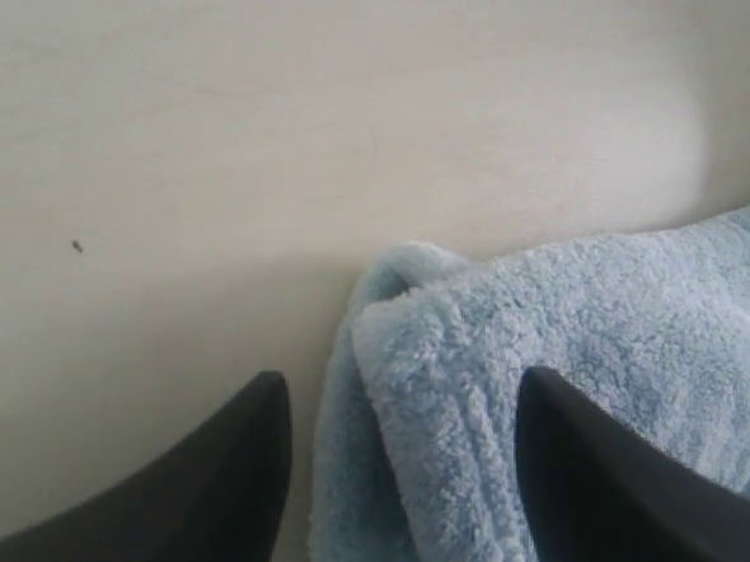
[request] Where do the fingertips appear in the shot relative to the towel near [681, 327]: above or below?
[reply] Below
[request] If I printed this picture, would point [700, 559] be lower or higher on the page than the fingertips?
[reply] Lower
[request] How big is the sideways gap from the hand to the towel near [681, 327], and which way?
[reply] Right 6.6 centimeters
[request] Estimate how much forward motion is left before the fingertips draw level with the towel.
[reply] 3.9 centimeters
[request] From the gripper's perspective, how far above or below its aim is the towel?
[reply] Up 0.6 centimeters
